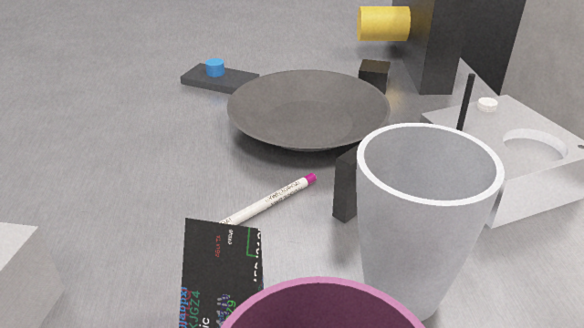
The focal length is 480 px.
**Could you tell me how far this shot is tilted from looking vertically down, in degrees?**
54

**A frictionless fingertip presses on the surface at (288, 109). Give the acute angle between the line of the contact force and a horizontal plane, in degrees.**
90

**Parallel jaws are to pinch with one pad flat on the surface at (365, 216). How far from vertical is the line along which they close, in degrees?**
84

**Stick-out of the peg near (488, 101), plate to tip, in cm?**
0.6

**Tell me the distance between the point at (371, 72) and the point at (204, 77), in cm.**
19.0

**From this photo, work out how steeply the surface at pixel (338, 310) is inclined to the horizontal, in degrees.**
90

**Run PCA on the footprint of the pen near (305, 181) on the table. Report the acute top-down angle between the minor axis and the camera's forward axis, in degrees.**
41

